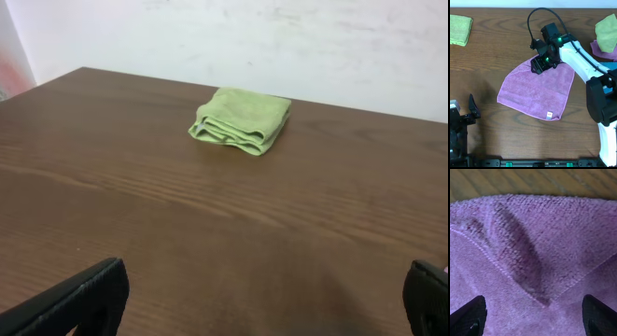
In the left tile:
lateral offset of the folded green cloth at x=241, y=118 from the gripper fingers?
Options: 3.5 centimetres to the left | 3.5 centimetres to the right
3.5 centimetres to the left
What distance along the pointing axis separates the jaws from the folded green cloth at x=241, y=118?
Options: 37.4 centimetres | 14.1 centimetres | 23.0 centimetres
37.4 centimetres
